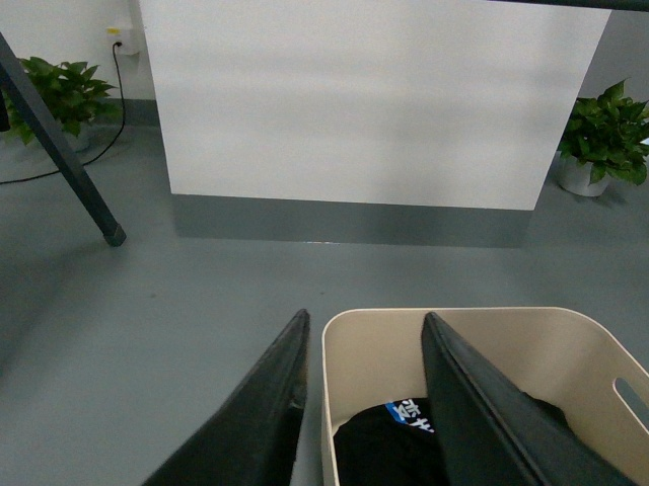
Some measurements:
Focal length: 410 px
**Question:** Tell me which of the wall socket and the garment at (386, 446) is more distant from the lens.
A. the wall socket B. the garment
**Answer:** A. the wall socket

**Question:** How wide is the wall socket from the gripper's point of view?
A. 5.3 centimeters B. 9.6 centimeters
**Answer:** B. 9.6 centimeters

